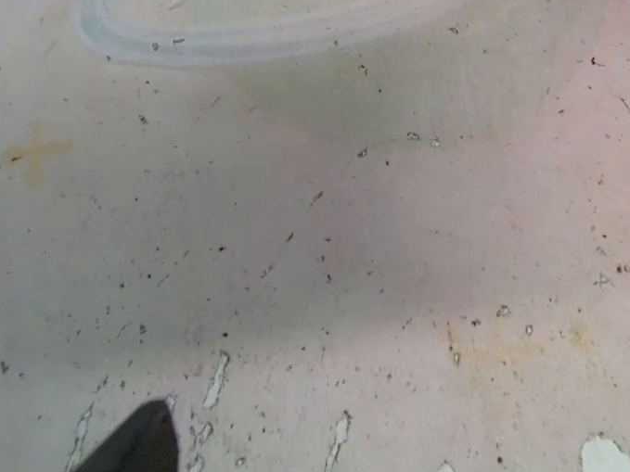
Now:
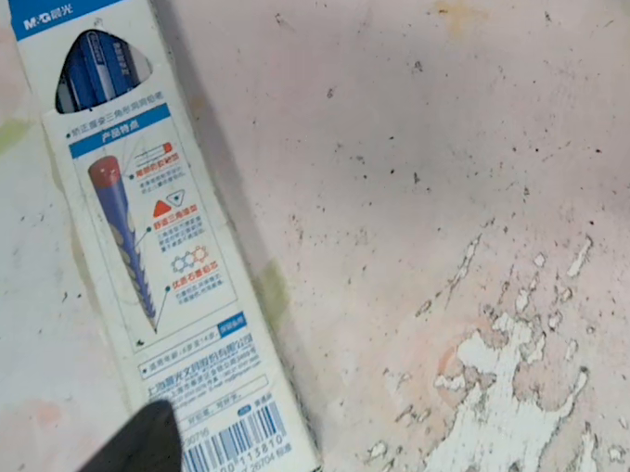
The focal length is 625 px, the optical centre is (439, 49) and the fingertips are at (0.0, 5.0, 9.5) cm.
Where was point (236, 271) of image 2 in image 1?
out of view
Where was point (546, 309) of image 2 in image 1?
[184, 460]
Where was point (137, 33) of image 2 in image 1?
out of view
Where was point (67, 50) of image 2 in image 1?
out of view
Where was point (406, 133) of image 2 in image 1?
out of view
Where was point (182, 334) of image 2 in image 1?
out of view
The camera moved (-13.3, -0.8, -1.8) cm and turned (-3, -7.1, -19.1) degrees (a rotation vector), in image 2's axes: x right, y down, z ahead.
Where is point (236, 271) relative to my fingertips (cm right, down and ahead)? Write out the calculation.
Same point in image 1: out of view, so can't triangulate
Depth by eye ≈ 21.6 cm
Right of the camera ≈ -7.0 cm
Down from the camera ≈ 7.1 cm
From the fingertips = (right, down, depth) − fingertips = (-7.0, 7.1, 21.6) − (0.0, 5.0, 9.5) = (-7.0, 2.1, 12.1) cm
If I closed now, would that point be between the fingertips? no
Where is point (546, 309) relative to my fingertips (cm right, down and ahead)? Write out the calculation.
Same point in image 1: (184, 460)
Lens distortion: small
Corrected for the turn = (184, 460) rotated by (3, 7.1, 19.1) degrees = (171, 312)
Disparity in x = 171 − 546 = -375 px
Pixels from centre = 171 − 439 = -268 px
Depth = (focal length × move right − pixels from centre × move ahead) / disparity = (625 × (-13.3) − (-268) × (-1.8)) / (-375) = (-8312.5 − 482.4) / (-375) = -8794.9 / (-375) = 23.5 cm
Right of the camera ≈ 4.0 cm
Down from the camera ≈ 9.1 cm
From the fingertips = (right, down, depth) − fingertips = (4.0, 9.1, 23.5) − (0.0, 5.0, 9.5) = (4.0, 4.1, 14.0) cm
If I closed now, would that point be between the fingertips? no
